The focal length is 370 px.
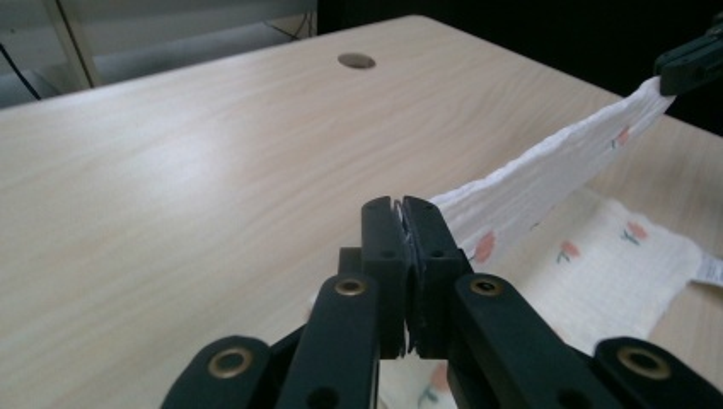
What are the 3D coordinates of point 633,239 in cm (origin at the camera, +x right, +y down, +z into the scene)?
(22.2, 2.8, 30.0)

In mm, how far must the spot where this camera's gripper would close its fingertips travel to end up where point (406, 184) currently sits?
201

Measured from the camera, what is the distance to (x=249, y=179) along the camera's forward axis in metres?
0.289

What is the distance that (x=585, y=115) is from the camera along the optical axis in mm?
455

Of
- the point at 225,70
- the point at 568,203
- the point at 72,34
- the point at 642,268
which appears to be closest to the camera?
the point at 642,268

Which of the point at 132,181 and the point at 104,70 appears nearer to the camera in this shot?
the point at 132,181

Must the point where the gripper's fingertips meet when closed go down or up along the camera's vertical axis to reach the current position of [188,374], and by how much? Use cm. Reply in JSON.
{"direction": "down", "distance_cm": 1.8}

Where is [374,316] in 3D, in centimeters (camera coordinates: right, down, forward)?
(0.2, 1.9, 6.5)

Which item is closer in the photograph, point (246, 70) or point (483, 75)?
point (246, 70)

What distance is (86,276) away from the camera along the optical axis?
0.697ft

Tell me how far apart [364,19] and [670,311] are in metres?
1.174

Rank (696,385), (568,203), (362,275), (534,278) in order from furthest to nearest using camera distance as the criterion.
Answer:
(568,203)
(534,278)
(362,275)
(696,385)

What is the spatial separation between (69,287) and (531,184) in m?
0.261

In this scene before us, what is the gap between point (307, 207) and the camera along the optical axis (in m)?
0.277

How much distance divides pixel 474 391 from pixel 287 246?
19.3 cm

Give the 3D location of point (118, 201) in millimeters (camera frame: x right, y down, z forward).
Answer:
(-169, -2, 255)

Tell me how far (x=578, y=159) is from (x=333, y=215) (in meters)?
0.164

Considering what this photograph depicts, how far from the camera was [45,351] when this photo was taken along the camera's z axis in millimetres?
182

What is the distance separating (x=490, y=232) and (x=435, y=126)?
0.225 m

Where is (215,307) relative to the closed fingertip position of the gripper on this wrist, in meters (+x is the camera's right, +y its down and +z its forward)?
(-0.093, 0.051, 0.097)

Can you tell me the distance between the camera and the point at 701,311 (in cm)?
25.6

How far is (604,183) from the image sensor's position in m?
0.353

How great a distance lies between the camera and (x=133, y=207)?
0.254 meters

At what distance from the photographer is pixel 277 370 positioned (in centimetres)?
6.1

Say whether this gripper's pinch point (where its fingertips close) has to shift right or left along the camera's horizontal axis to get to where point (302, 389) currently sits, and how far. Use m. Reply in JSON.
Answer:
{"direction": "left", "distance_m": 0.018}

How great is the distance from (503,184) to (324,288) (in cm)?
13.6
